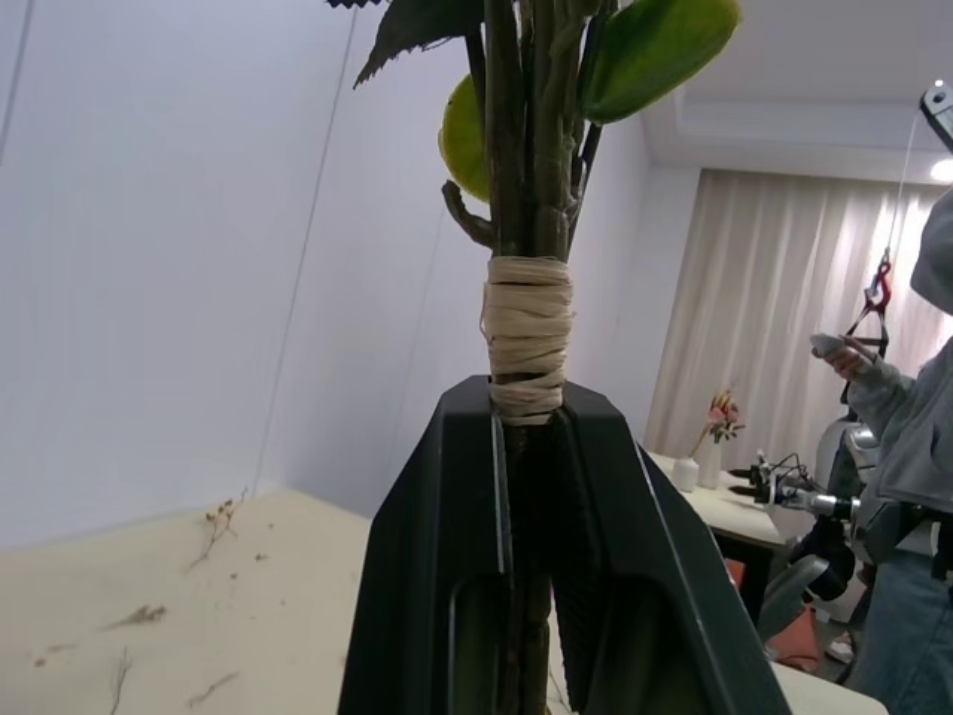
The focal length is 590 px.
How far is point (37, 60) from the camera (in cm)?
47.1
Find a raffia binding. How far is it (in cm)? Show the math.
Position in the image: (527, 335)
Endpoints: (527, 258), (527, 425)
Apparent size = 425 - 258 = 167 px
Real size: about 2.3 cm
Distance from the camera = focal length * real size / apparent size = 590 * 2.3 / 167 = 8.1 cm
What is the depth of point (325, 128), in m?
0.770
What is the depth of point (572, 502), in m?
0.067
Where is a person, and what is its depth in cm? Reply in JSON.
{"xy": [909, 446], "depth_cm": 102.7}
